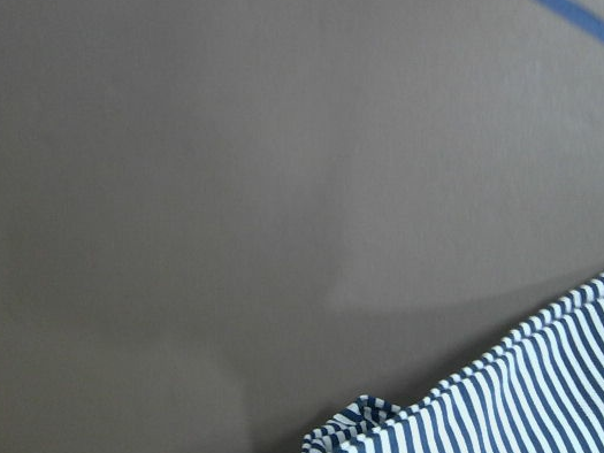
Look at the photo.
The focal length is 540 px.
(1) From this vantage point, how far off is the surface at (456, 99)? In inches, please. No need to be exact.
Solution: The z-distance from the camera to the surface at (456, 99) is 9 in.
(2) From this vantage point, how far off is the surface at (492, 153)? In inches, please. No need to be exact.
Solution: The z-distance from the camera to the surface at (492, 153) is 9 in.
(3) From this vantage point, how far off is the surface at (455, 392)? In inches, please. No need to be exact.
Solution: The z-distance from the camera to the surface at (455, 392) is 8 in.
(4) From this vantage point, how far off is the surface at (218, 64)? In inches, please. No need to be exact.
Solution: The z-distance from the camera to the surface at (218, 64) is 9 in.
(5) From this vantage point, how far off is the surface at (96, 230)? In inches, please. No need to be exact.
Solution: The z-distance from the camera to the surface at (96, 230) is 8 in.
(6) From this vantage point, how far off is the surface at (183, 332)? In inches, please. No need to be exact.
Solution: The z-distance from the camera to the surface at (183, 332) is 8 in.
